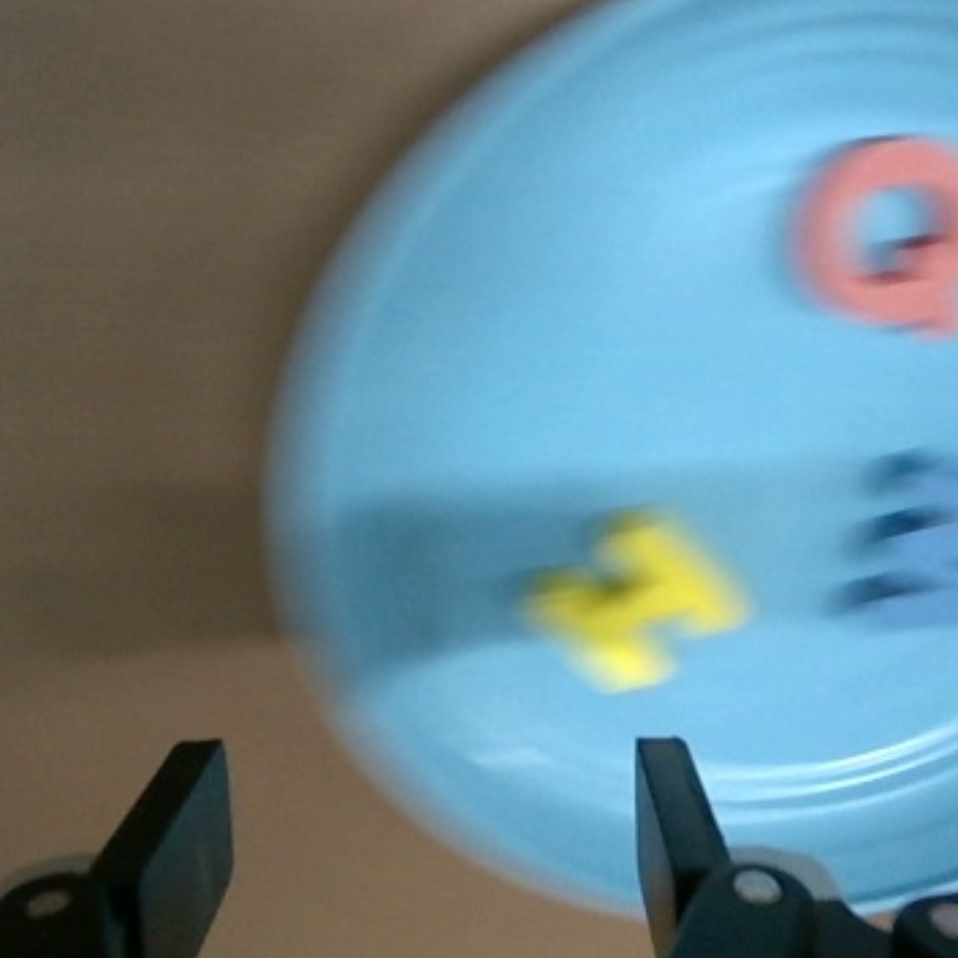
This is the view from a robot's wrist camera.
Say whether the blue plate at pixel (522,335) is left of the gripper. No
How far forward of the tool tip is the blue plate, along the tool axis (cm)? 3 centimeters
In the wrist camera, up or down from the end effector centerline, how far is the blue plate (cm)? Up: 7 centimeters
